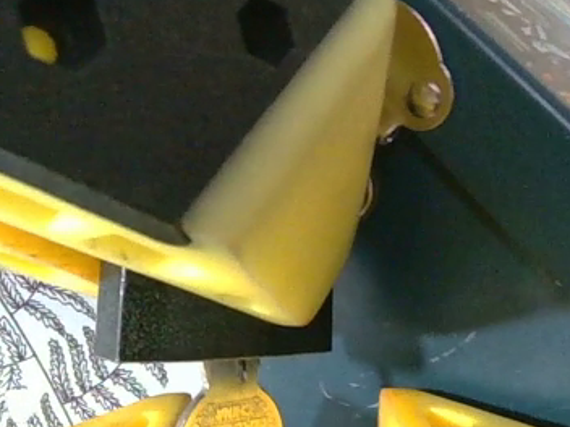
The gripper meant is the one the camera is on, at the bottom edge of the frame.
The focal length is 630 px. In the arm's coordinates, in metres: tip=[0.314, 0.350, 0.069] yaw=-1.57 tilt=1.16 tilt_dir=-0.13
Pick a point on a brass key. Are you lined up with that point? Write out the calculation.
Brass key: pixel (227, 426)
Going straight down, the gripper lands at: (288, 422)
Offset right in the picture ≈ -0.011 m
Offset up in the picture ≈ -0.005 m
Picture right, in the arm's axes = (cos(yaw), sin(yaw)) = (cos(-1.57), sin(-1.57)) = (0.001, -1.000)
Picture up, in the arm's axes = (-sin(yaw), cos(yaw)) = (1.000, 0.001)
Move = offset right × picture right + offset up × picture up = -0.011 × (0.001, -1.000) + (-0.005) × (1.000, 0.001) = (-0.005, 0.011) m
New position = tip + move = (0.314, 0.350) + (-0.005, 0.011) = (0.309, 0.361) m
Distance to move = √((-0.005)² + 0.011²) = 0.012 m
Lined up (within 0.02 m)? 0.012 < 0.02, so yes
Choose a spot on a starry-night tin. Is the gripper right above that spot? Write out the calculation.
Starry-night tin: pixel (535, 280)
Going straight down, the gripper lands at: (288, 422)
Offset right in the picture ≈ 0.022 m
Offset up in the picture ≈ 0.008 m
Picture right, in the arm's axes = (cos(yaw), sin(yaw)) = (cos(-1.57), sin(-1.57)) = (0.001, -1.000)
Picture up, in the arm's axes = (-sin(yaw), cos(yaw)) = (1.000, 0.001)
Move = offset right × picture right + offset up × picture up = 0.022 × (0.001, -1.000) + 0.008 × (1.000, 0.001) = (0.008, -0.022) m
New position = tip + move = (0.314, 0.350) + (0.008, -0.022) = (0.322, 0.328) m
Distance to move = √(0.008² + (-0.022)²) = 0.023 m
Lined up (within 0.02 m)? 0.023 ≥ 0.02, so no
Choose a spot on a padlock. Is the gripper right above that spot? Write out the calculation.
Padlock: pixel (212, 324)
Going straight down, the gripper lands at: (288, 422)
Offset right in the picture ≈ -0.016 m
Offset up in the picture ≈ 0.002 m
Picture right, in the arm's axes = (cos(yaw), sin(yaw)) = (cos(-1.57), sin(-1.57)) = (0.001, -1.000)
Picture up, in the arm's axes = (-sin(yaw), cos(yaw)) = (1.000, 0.001)
Move = offset right × picture right + offset up × picture up = -0.016 × (0.001, -1.000) + 0.002 × (1.000, 0.001) = (0.002, 0.016) m
New position = tip + move = (0.314, 0.350) + (0.002, 0.016) = (0.316, 0.366) m
Distance to move = √(0.002² + 0.016²) = 0.016 m
Lined up (within 0.02 m)? 0.016 < 0.02, so yes
